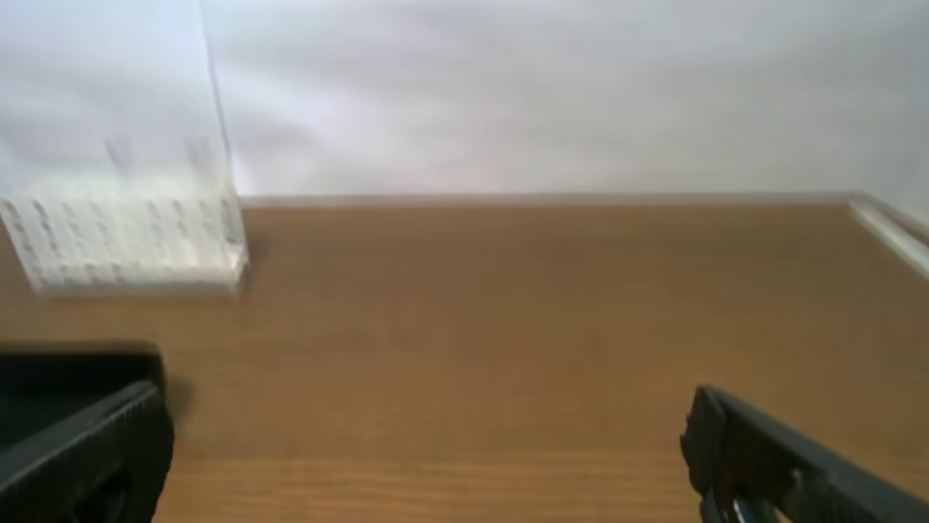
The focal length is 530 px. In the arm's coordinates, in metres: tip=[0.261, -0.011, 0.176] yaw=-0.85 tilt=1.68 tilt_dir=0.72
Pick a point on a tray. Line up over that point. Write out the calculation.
Tray: at (39, 355)
Where the gripper would land: below the picture
Error right in the picture ≈ -0.256 m
Error up in the picture ≈ 0.171 m
Picture right, in the arm's axes = (cos(yaw), sin(yaw)) = (cos(-0.85), sin(-0.85)) = (0.660, -0.751)
Picture up, in the arm's axes = (-sin(yaw), cos(yaw)) = (0.751, 0.660)
Move = error right · picture right + error up · picture up = -0.256 · (0.660, -0.751) + 0.171 · (0.751, 0.660) = (-0.041, 0.305) m
New position = tip + move = (0.261, -0.011) + (-0.041, 0.305) = (0.220, 0.294) m
Distance to move = √((-0.041)² + 0.305²) = 0.308 m
Lined up to begin with (within 0.02 m)? 0.308 ≥ 0.02, so no
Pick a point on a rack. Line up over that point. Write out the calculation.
Rack: at (119, 237)
Where the gripper would land: below the picture
Error right in the picture ≈ -0.279 m
Error up in the picture ≈ 0.306 m
Picture right, in the arm's axes = (cos(yaw), sin(yaw)) = (cos(-0.85), sin(-0.85)) = (0.660, -0.751)
Picture up, in the arm's axes = (-sin(yaw), cos(yaw)) = (0.751, 0.660)
Move = error right · picture right + error up · picture up = -0.279 · (0.660, -0.751) + 0.306 · (0.751, 0.660) = (0.046, 0.411) m
New position = tip + move = (0.261, -0.011) + (0.046, 0.411) = (0.307, 0.400) m
Distance to move = √(0.046² + 0.411²) = 0.414 m
Lined up to begin with (within 0.02 m)? 0.414 ≥ 0.02, so no
